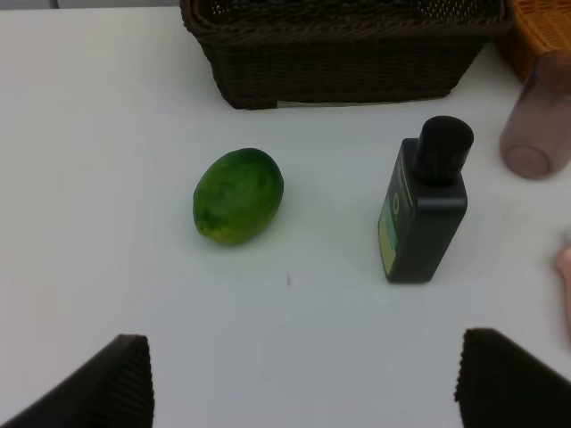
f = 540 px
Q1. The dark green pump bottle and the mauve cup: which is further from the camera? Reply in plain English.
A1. The farther one is the mauve cup.

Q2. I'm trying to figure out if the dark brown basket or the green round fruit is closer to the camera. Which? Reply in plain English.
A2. The green round fruit sits closer.

